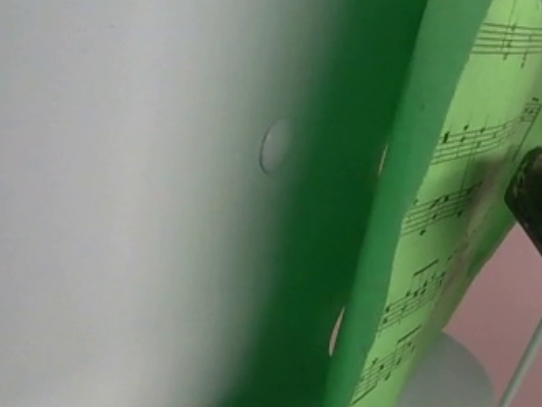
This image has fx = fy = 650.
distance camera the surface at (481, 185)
Maybe 0.187m.
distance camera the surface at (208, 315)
Maybe 0.094m.
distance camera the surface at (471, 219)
Maybe 0.193m.
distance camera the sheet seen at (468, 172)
Maybe 0.172m.
